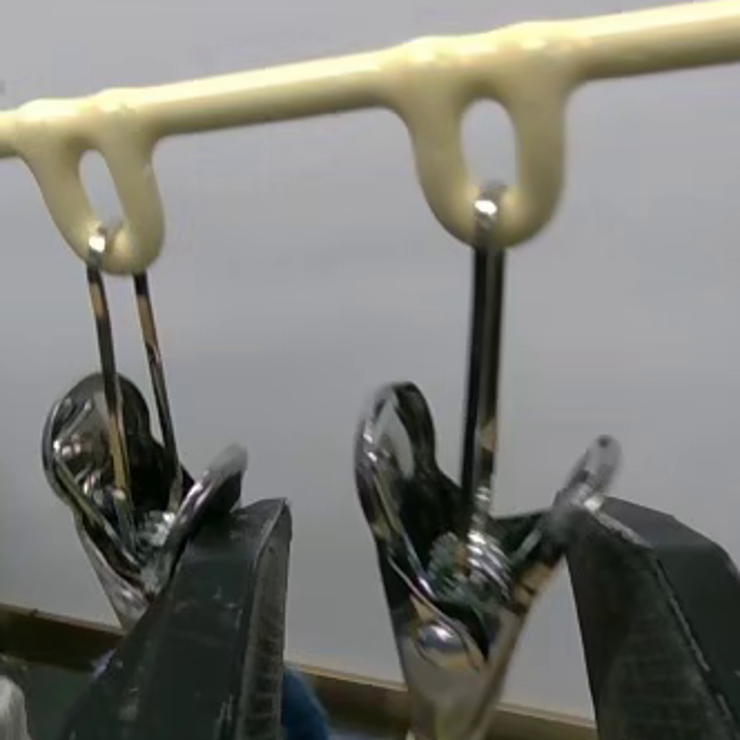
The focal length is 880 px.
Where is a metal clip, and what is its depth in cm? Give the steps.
Position in the image: (466, 569)
Endpoints: (356, 454), (561, 556)
Apparent size = sqrt((561 - 356)^2 + (556 - 454)^2) = 229 px
Real size: about 2.8 cm
Distance from the camera = focal length * real size / apparent size = 880 * 2.8 / 229 = 10.8 cm
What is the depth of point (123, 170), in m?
0.101
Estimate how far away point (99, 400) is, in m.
0.104
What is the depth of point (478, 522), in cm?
10.6
